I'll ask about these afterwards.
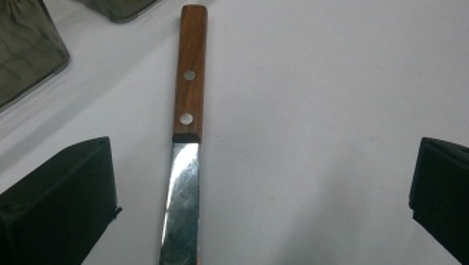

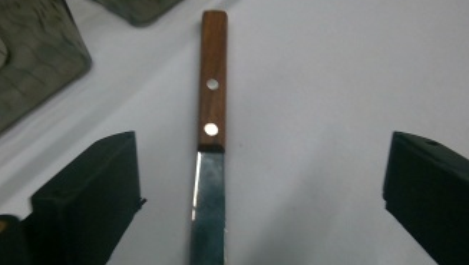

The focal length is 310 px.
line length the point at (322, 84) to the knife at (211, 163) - 0.080 meters
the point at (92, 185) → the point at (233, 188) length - 0.080 meters
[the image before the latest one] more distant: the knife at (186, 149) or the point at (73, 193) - the knife at (186, 149)
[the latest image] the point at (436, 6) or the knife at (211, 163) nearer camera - the knife at (211, 163)
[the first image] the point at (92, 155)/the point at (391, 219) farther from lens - the point at (391, 219)
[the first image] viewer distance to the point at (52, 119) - 0.154 meters
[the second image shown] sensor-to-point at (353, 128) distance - 0.162 meters
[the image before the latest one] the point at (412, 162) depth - 0.146 meters
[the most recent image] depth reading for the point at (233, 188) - 0.142 meters
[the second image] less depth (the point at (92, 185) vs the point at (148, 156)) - the point at (92, 185)
